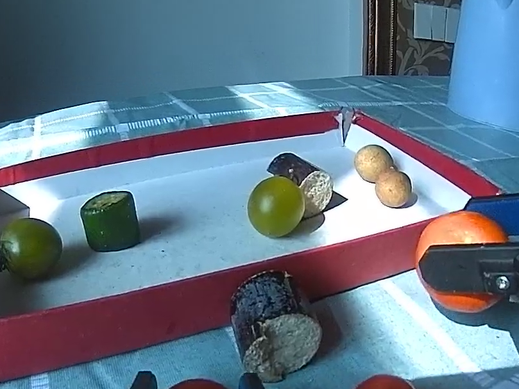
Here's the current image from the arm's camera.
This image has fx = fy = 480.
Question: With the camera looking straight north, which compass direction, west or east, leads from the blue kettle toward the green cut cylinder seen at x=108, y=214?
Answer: west

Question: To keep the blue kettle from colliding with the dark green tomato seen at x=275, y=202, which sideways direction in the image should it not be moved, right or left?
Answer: left

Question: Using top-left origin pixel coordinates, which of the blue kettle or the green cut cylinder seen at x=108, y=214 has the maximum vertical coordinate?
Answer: the green cut cylinder

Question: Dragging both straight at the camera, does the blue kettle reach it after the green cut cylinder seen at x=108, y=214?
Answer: yes

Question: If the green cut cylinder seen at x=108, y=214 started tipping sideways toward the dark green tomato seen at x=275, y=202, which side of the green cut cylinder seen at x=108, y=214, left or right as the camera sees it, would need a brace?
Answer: right

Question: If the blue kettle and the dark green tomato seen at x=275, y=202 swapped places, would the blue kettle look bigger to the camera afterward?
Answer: yes

